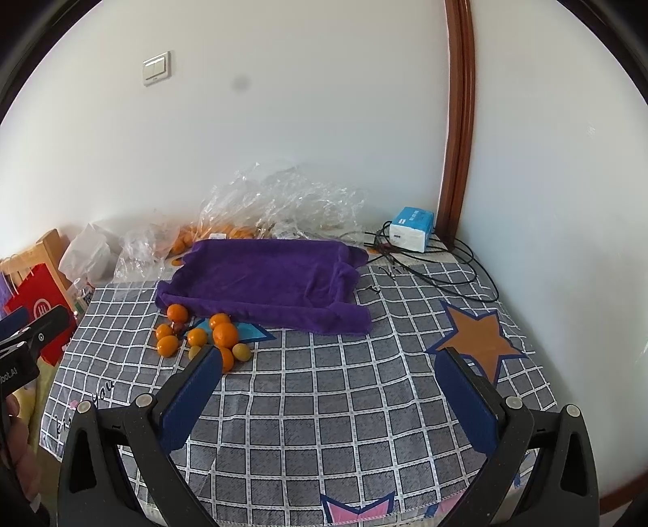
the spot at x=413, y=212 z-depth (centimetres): 61.0
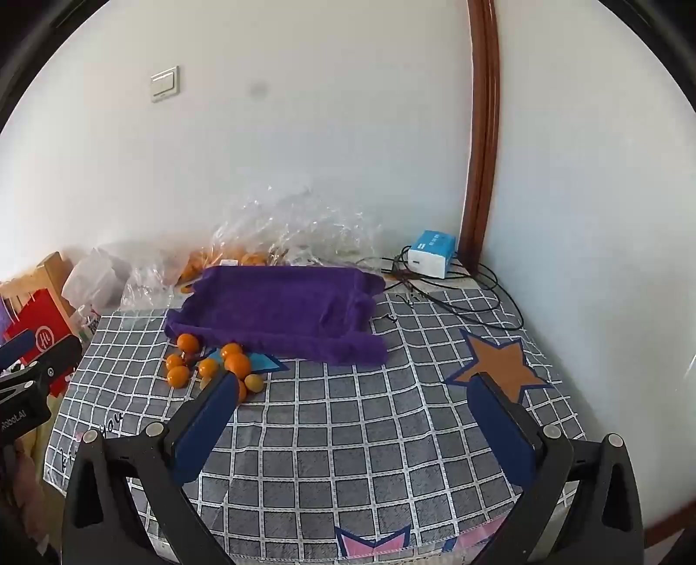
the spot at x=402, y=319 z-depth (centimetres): 46.9
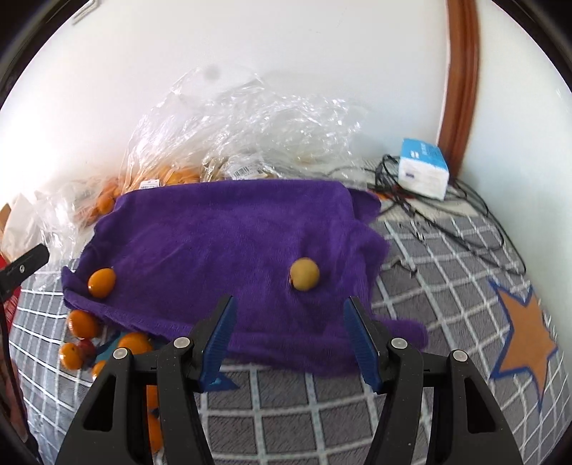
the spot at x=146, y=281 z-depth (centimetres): 20.8
